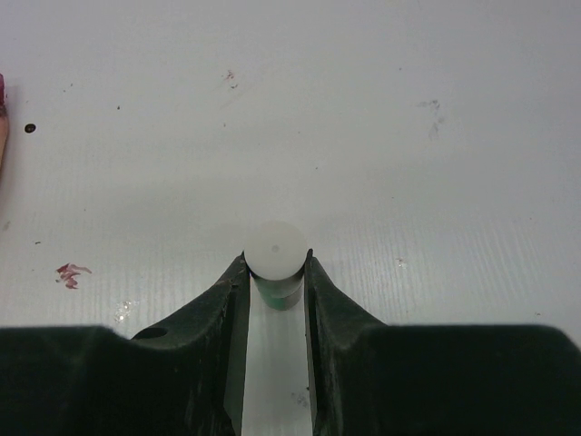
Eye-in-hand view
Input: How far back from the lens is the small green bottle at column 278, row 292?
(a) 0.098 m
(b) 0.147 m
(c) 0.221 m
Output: b
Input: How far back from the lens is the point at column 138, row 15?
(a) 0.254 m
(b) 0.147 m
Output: a
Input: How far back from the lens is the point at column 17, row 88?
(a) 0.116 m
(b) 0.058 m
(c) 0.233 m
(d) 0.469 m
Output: c
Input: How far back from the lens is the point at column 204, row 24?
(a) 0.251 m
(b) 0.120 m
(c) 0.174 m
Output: a
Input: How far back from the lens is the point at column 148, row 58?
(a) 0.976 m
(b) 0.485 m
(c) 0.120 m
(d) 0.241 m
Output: d
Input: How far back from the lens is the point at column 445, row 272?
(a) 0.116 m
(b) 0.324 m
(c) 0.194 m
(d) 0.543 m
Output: c
